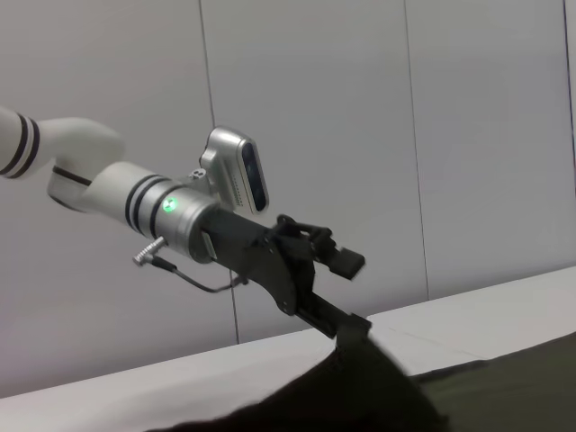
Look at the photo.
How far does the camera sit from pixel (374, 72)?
Approximately 1.002 m.
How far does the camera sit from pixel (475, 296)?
Approximately 1.020 m.
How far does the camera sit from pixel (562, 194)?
Approximately 1.174 m.
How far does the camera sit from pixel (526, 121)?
Approximately 1.138 m.
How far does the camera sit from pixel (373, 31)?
Approximately 0.997 m.
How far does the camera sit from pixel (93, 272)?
Approximately 0.816 m.
